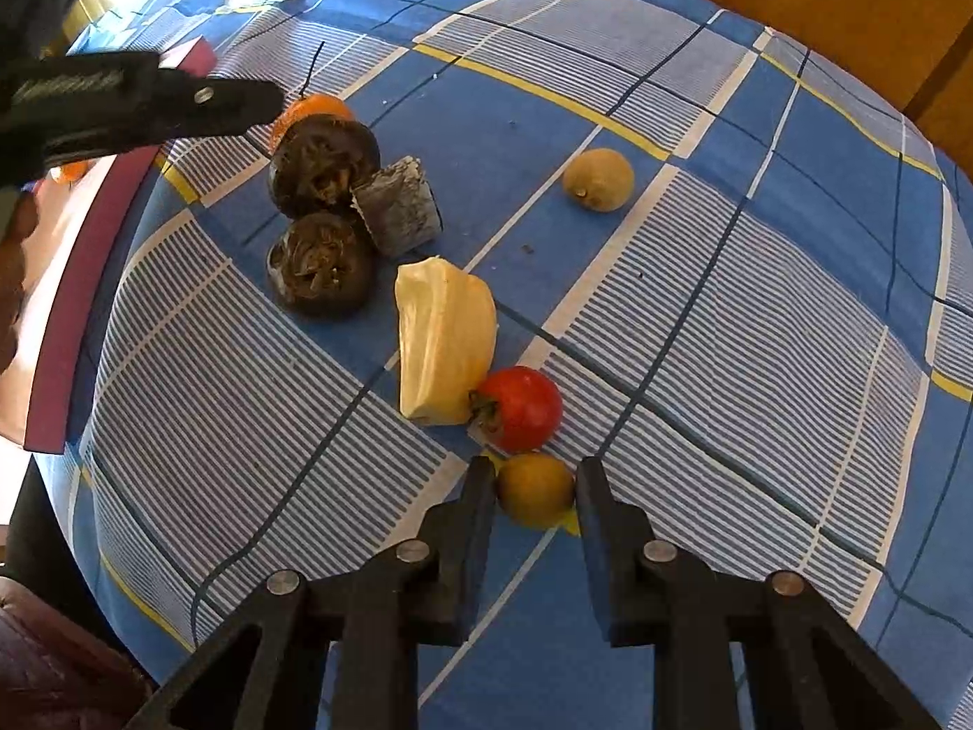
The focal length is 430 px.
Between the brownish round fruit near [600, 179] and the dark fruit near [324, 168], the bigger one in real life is the dark fruit.
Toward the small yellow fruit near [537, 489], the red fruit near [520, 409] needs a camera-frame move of 0.5 cm right, 2.3 cm down and 0.2 cm back.
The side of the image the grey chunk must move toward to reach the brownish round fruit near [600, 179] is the right.
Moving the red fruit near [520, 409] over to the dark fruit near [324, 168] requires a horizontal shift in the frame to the left.
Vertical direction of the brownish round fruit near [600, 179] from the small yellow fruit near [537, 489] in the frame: up
